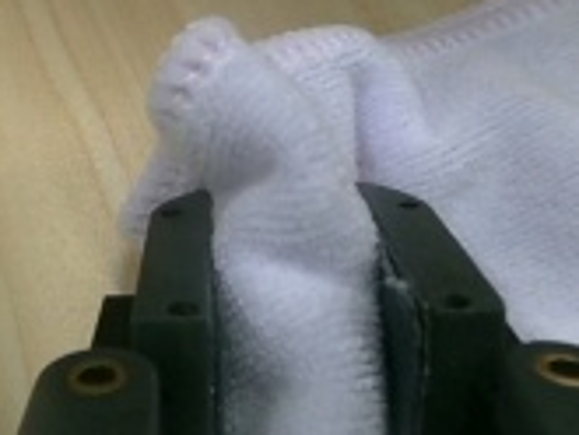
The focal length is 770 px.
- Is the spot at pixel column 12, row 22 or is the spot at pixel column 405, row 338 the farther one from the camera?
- the spot at pixel column 12, row 22
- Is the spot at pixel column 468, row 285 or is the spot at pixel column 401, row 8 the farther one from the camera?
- the spot at pixel column 401, row 8
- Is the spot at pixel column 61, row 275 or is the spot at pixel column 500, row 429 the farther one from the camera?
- the spot at pixel column 61, row 275
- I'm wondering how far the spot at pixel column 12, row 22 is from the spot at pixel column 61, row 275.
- 60 mm
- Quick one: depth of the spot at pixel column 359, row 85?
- 126 mm
